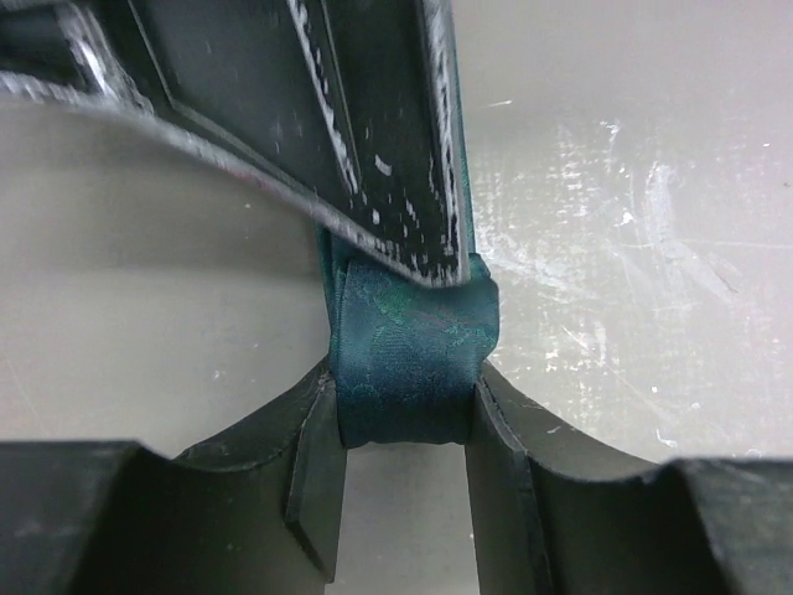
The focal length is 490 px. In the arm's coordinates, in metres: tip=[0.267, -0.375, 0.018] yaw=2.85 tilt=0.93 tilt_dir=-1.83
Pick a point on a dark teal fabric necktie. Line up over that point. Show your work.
Dark teal fabric necktie: pixel (411, 346)
Where the gripper would land: (405, 360)
Error right in the image: about 0.004 m
Error up in the image: about 0.005 m
Image right, in the arm's axes = (cos(yaw), sin(yaw)) = (cos(2.85), sin(2.85)) = (-0.958, 0.287)
Image up, in the arm's axes = (-sin(yaw), cos(yaw)) = (-0.287, -0.958)
Move = error right * image right + error up * image up = 0.004 * (-0.958, 0.287) + 0.005 * (-0.287, -0.958) = (-0.005, -0.004) m
Goal = tip + move = (0.267, -0.375) + (-0.005, -0.004) = (0.262, -0.379) m
Distance to move = sqrt((-0.005)^2 + (-0.004)^2) = 0.006 m
Lined up before the move (within 0.02 m)? 0.006 < 0.02, so yes
